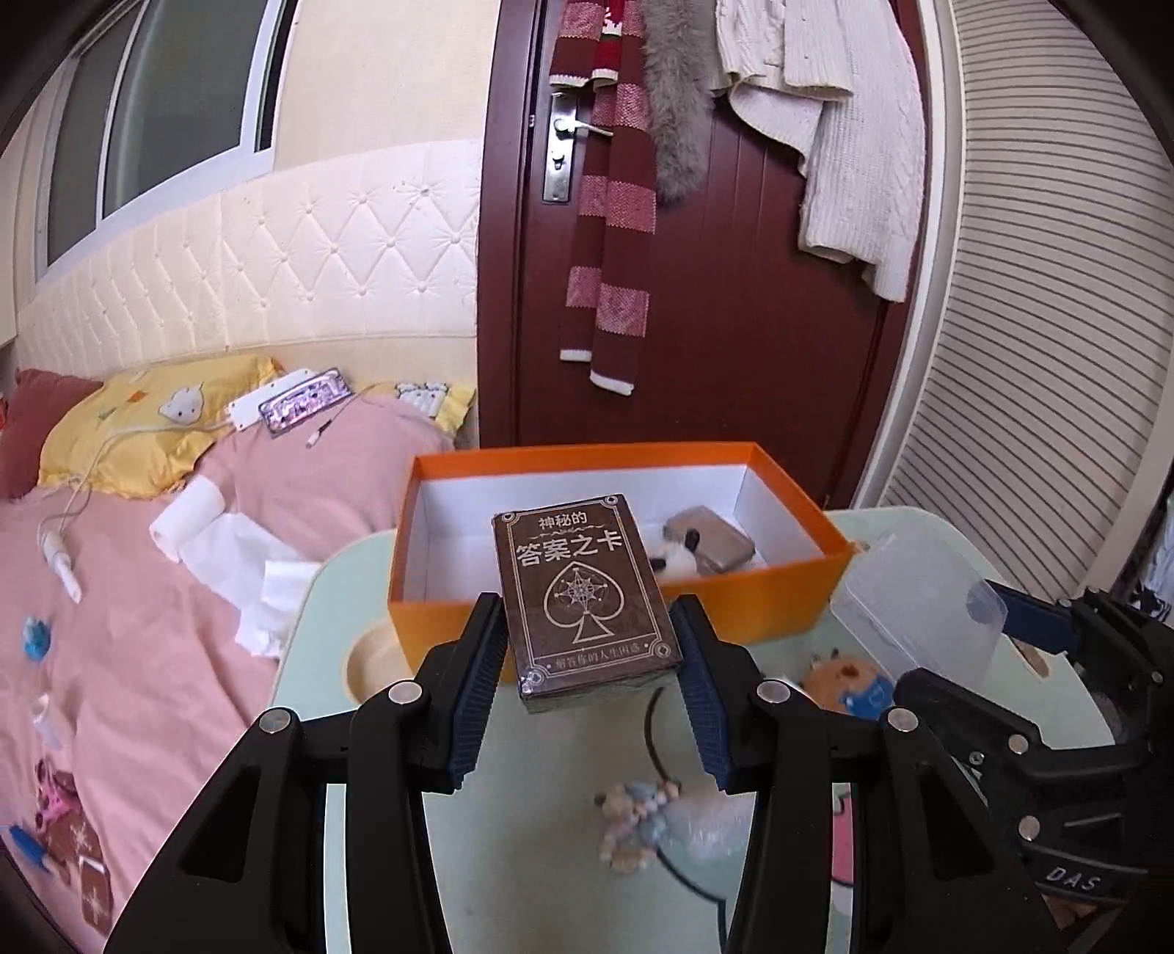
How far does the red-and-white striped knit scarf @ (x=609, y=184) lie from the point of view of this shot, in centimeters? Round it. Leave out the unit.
51
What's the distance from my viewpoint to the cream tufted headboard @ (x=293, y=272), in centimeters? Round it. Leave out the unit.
61
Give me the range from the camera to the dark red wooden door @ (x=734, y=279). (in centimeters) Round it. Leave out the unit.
67
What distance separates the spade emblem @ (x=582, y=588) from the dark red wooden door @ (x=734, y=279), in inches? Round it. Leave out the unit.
28
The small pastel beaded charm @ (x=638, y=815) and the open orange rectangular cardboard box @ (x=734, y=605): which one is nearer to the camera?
small pastel beaded charm
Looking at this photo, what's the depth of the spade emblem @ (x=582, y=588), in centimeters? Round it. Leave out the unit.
11
